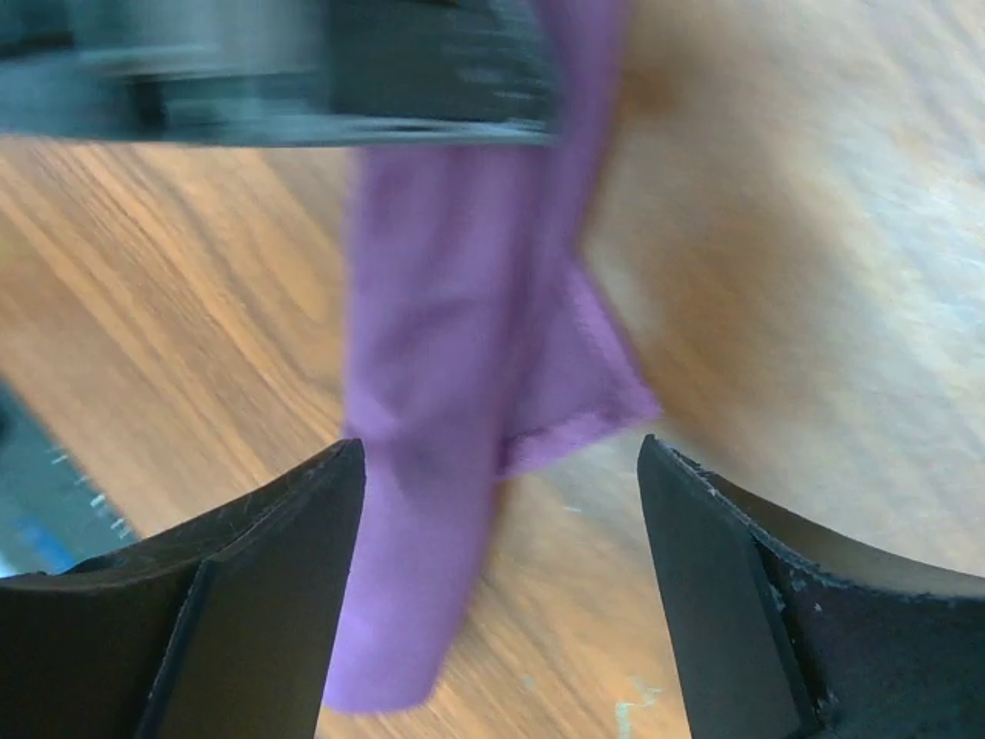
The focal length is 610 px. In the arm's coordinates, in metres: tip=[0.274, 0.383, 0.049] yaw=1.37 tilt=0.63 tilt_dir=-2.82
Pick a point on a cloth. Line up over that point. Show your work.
Cloth: at (490, 365)
Spot straight below the gripper: (540, 401)
Gap right in the picture ≈ -0.012 m
Gap up in the picture ≈ 0.013 m
Picture right, in the arm's axes = (cos(yaw), sin(yaw)) = (cos(1.37), sin(1.37)) = (0.199, 0.980)
Picture up, in the arm's axes = (-sin(yaw), cos(yaw)) = (-0.980, 0.199)
Move = gap right × picture right + gap up × picture up = -0.012 × (0.199, 0.980) + 0.013 × (-0.980, 0.199) = (-0.015, -0.009) m
New position = tip + move = (0.274, 0.383) + (-0.015, -0.009) = (0.259, 0.374) m
Length of the move = √((-0.015)² + (-0.009)²) = 0.017 m
Lined up before moving (within 0.02 m)? 0.017 < 0.02, so yes
